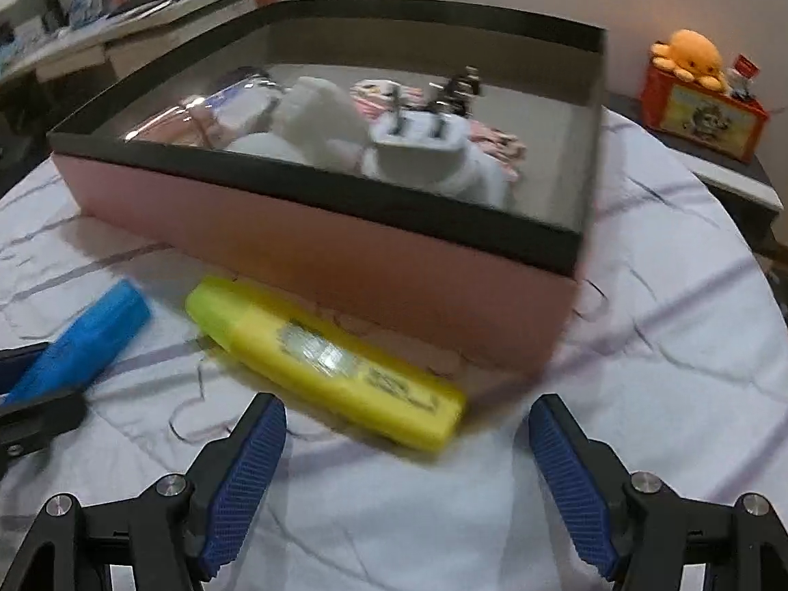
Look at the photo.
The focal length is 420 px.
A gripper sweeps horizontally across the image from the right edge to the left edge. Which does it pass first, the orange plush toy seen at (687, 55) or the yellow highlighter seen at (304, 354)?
the orange plush toy
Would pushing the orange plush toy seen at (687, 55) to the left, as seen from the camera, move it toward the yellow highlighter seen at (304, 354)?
yes
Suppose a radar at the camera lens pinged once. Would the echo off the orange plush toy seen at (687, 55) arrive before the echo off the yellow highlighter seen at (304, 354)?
no
